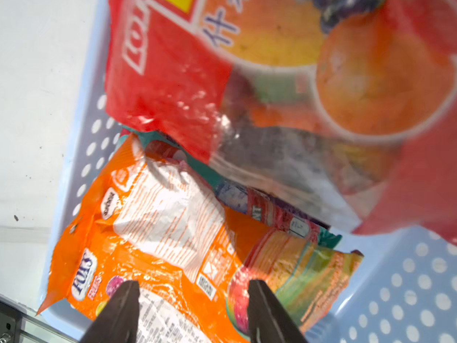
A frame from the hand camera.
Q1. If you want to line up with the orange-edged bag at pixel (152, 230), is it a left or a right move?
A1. left

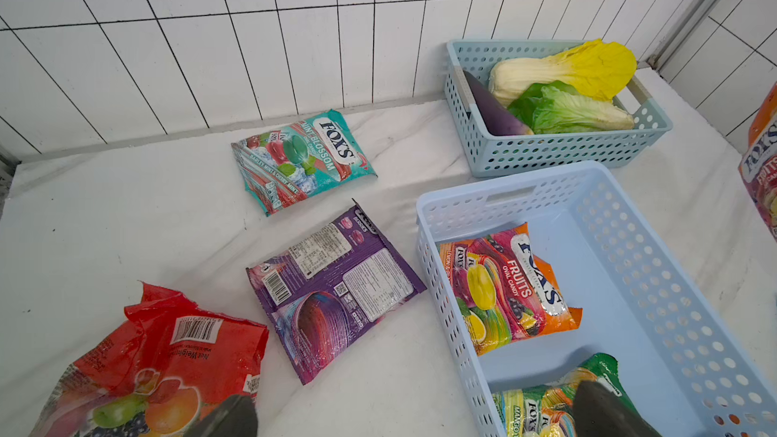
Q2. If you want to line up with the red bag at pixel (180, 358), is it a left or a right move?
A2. left

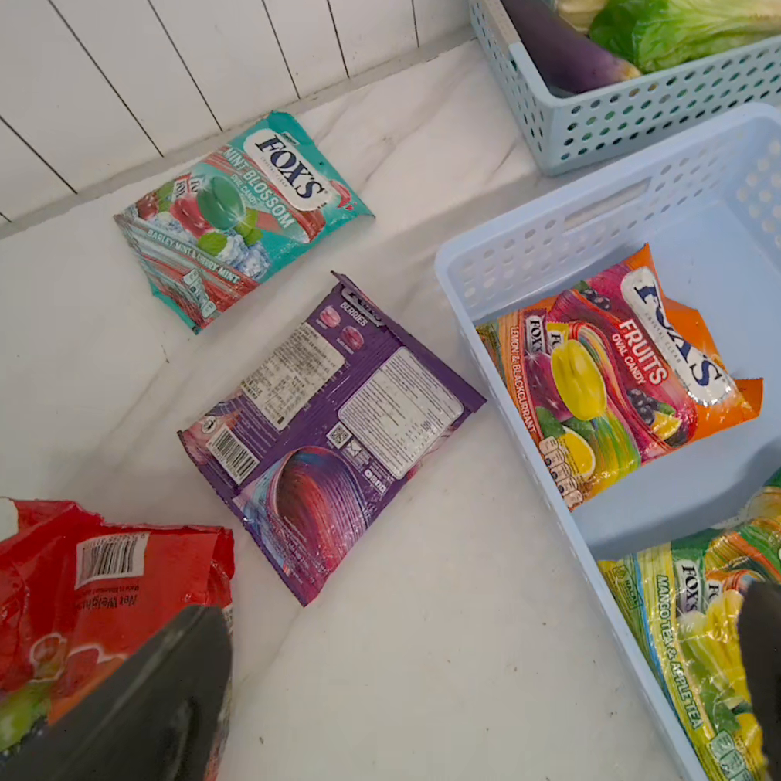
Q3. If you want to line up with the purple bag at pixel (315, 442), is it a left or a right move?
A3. left

